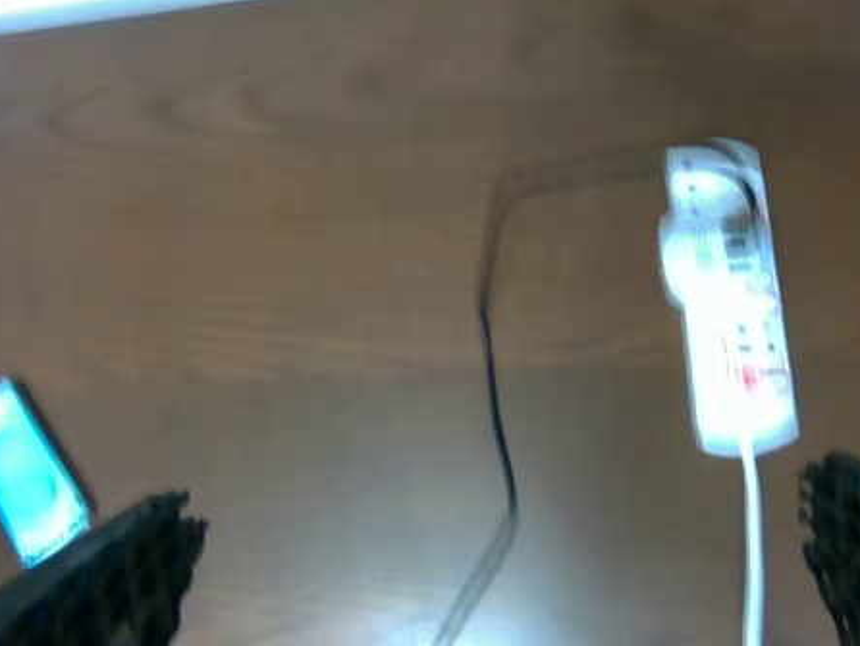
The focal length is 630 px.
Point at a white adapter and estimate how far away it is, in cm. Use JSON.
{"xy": [718, 253], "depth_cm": 40.8}
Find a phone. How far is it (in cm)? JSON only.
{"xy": [10, 450], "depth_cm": 52.6}
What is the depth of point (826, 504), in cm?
8.3
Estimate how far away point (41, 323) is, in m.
0.55
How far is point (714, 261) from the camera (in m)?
0.41
